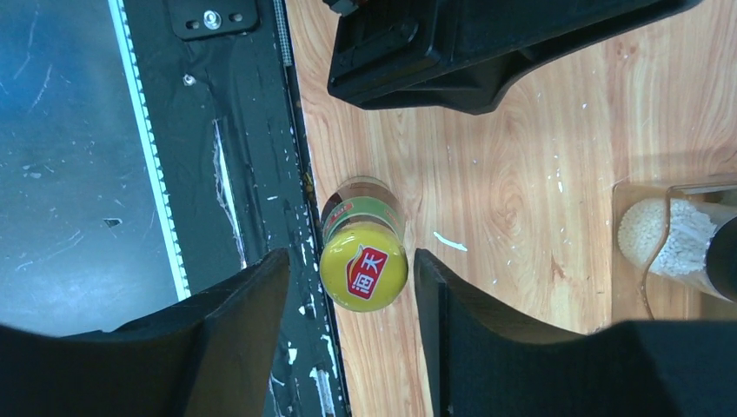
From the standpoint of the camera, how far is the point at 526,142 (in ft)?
1.04

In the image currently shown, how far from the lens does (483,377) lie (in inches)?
2.47

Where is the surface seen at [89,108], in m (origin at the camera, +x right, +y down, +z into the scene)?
(-0.230, -0.082, 0.310)

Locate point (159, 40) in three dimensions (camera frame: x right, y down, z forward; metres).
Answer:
(-0.167, -0.135, 0.302)

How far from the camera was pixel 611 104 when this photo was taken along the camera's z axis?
12.35 inches

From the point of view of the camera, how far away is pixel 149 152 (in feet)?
1.04

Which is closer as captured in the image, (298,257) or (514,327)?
(514,327)

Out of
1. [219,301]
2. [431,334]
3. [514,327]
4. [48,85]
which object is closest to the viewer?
[514,327]

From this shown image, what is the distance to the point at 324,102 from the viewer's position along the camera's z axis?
0.31 metres

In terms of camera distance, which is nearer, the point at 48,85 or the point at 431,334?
the point at 431,334

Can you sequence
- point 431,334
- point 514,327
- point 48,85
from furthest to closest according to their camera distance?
1. point 48,85
2. point 431,334
3. point 514,327

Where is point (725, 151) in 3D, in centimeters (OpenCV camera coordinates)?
(31.0, -4.7, 31.9)

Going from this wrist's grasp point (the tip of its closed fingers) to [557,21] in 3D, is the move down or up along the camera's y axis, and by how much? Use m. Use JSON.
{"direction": "up", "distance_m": 0.057}

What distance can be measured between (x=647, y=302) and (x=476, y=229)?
0.562ft

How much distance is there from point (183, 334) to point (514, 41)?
8.9cm

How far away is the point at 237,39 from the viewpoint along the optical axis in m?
0.30

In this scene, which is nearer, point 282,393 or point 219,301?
point 219,301

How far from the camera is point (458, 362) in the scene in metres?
0.08

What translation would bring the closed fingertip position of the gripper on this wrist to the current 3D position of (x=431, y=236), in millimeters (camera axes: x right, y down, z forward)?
(65, 7, 180)

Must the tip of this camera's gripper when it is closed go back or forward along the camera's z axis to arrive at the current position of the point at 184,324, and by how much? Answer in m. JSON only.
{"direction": "back", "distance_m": 0.076}

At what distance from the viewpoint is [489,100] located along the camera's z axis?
0.16 m

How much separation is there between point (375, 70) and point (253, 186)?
233 mm

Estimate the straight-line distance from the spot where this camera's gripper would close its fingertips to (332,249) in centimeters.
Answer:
1.4

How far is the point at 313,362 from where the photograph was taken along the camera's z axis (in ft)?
1.14

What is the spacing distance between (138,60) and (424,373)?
0.37m

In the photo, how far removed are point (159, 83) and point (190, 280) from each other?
16.9 cm

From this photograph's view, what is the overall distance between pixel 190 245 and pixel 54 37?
200 mm
